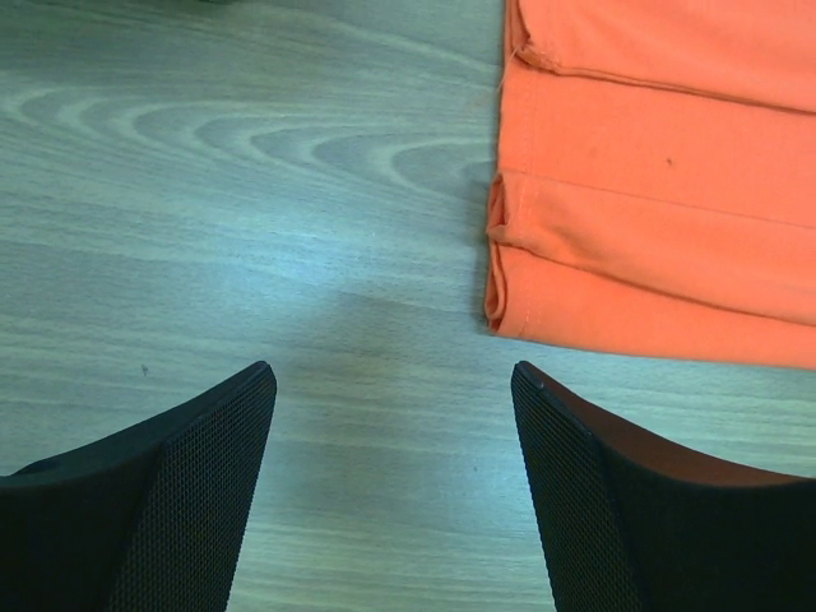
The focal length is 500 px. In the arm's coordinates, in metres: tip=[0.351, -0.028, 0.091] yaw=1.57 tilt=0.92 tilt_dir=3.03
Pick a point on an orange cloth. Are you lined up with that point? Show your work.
Orange cloth: at (653, 219)
Spot straight below the gripper: (375, 351)
Gap right in the picture ≈ 0.135 m
Gap up in the picture ≈ 0.062 m
Picture right, in the arm's axes = (cos(yaw), sin(yaw)) = (cos(1.57), sin(1.57)) = (0.001, 1.000)
Picture up, in the arm's axes = (-sin(yaw), cos(yaw)) = (-1.000, 0.001)
Move = gap right * picture right + gap up * picture up = 0.135 * (0.001, 1.000) + 0.062 * (-1.000, 0.001) = (-0.062, 0.135) m
Goal = tip + move = (0.351, -0.028) + (-0.062, 0.135) = (0.289, 0.107) m
Length of the move = sqrt((-0.062)^2 + 0.135^2) = 0.149 m
Lined up (within 0.02 m)? 0.149 >= 0.02, so no
